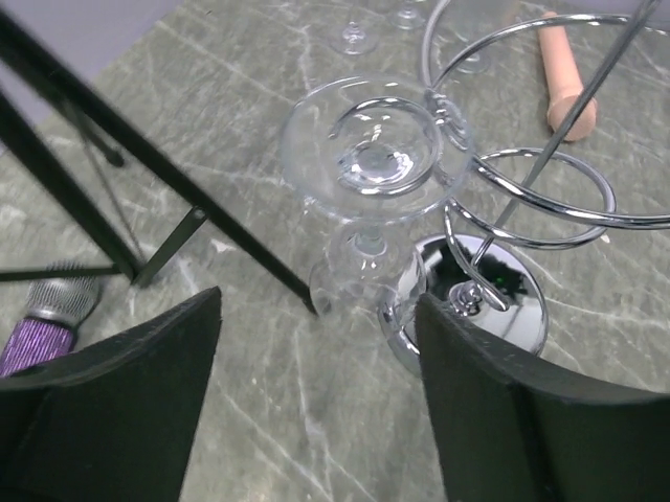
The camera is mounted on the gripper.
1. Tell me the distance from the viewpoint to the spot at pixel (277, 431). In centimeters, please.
I'd estimate 31.8 cm.
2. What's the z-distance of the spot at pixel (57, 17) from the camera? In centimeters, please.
The spot at pixel (57, 17) sits about 46.3 cm away.
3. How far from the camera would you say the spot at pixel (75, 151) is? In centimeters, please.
That's 45.6 cm.
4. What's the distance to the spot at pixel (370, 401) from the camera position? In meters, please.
It's about 0.331 m away.
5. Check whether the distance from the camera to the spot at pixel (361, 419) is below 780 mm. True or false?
True
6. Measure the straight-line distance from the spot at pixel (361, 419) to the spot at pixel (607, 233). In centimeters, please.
I'd say 31.3 cm.
